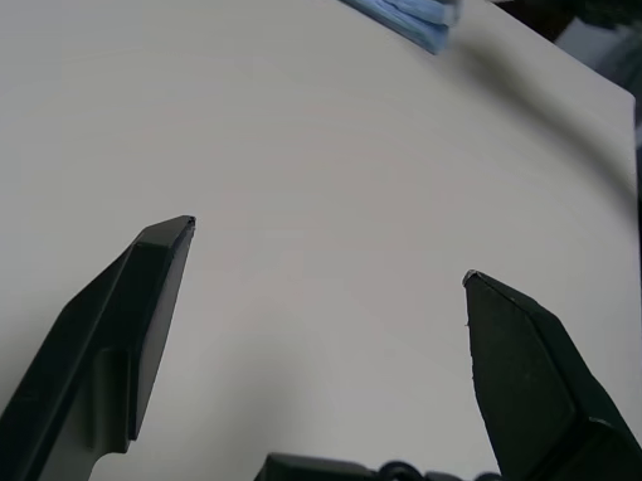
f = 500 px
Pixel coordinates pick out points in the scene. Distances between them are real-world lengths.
Prompt: How far from the point at 87,329 is the point at 275,438? Reply in plain English.
Response: Roughly 12.7 centimetres in a straight line.

Prompt: The point at 87,329 is how far from the camera? Reply in plain English.
Response: The point at 87,329 sits about 7.6 centimetres away.

Prompt: Under 3.1 centimetres from the camera, the point at 73,336? True or false?
Response: false

Prompt: From this vantage point, how far off is the point at 579,466? Reply in plain English.
Response: Maybe 8.4 centimetres.

Prompt: What's the depth of the point at 275,438 in this frame? Reply in plain English.
Response: 18.6 centimetres, roughly.

Prompt: From where the camera stands, is the point at 35,435 or the point at 393,1 closer? Reply in plain English.
Response: The closer one is the point at 35,435.

Prompt: What's the z-distance of the point at 37,404 from the camera? Reply in plain English.
Response: The point at 37,404 sits about 6.3 centimetres away.

